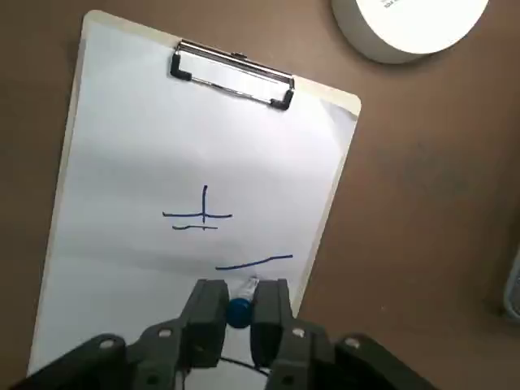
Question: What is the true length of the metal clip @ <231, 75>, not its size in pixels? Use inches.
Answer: Best guess, 3.8 in.

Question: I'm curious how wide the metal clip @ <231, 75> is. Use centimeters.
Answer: About 3.1 cm.

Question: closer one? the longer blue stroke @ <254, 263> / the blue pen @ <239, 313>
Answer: Should be the blue pen.

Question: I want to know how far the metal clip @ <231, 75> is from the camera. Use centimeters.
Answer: The camera is 24.2 cm from the metal clip @ <231, 75>.

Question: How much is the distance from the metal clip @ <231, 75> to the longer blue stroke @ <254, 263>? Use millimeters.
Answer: They're about 160 mm apart.

